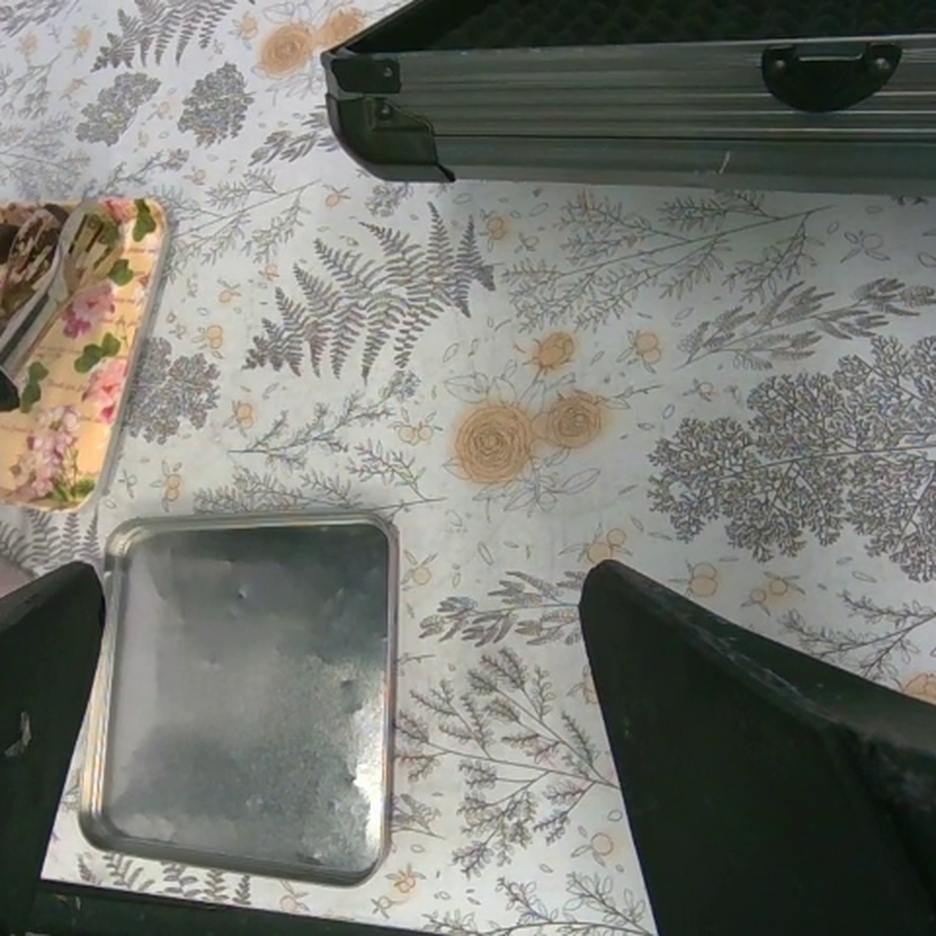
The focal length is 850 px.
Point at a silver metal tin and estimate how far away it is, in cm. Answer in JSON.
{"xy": [236, 741], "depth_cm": 45.6}
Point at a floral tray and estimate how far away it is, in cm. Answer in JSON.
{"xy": [36, 459], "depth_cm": 55.9}
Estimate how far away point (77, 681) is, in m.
0.136
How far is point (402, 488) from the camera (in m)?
0.451
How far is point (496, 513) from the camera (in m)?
0.427
